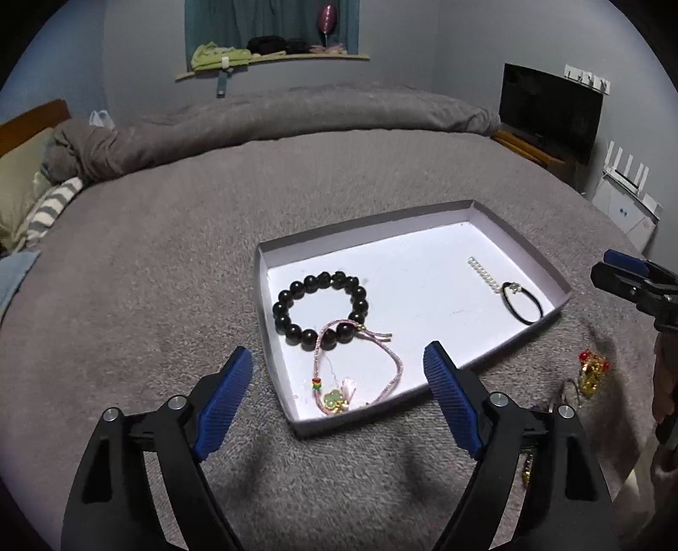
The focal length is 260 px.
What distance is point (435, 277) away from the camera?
26.0 cm

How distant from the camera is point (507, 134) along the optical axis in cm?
112.3

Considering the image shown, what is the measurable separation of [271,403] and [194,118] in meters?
0.83

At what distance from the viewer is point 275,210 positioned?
0.36 metres

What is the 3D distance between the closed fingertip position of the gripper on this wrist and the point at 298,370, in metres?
0.07

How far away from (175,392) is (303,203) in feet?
0.99

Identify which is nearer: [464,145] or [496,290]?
[496,290]

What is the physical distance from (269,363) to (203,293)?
0.14 metres

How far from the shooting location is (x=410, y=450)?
141mm

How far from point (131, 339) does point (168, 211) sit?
0.893 ft

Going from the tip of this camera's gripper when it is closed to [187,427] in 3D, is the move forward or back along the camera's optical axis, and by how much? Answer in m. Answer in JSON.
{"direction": "back", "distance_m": 0.069}

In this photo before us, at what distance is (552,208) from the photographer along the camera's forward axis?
387mm

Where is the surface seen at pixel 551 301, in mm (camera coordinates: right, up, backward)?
(238, -24, -221)

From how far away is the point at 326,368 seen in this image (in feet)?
0.63

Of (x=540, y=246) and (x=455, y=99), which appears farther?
(x=455, y=99)

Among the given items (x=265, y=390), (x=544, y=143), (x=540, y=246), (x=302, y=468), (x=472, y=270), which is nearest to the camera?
(x=302, y=468)

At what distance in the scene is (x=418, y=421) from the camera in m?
0.15

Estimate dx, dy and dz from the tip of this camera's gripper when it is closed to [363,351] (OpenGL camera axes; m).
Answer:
(0.020, -0.021, -0.071)

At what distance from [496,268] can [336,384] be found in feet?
0.73

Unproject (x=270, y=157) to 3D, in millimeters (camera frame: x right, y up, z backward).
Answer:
(-155, 279, -533)

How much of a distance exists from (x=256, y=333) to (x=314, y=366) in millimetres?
62

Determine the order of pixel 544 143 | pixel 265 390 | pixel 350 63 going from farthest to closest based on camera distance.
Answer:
pixel 350 63
pixel 544 143
pixel 265 390

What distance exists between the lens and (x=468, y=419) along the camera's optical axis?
0.218 feet

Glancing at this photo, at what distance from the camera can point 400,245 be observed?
0.977 feet

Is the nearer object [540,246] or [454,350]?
[454,350]

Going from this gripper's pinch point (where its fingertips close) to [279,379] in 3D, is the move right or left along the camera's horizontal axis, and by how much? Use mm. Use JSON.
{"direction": "left", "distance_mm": 41}

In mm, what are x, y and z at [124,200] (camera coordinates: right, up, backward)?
(-514, 192, -445)
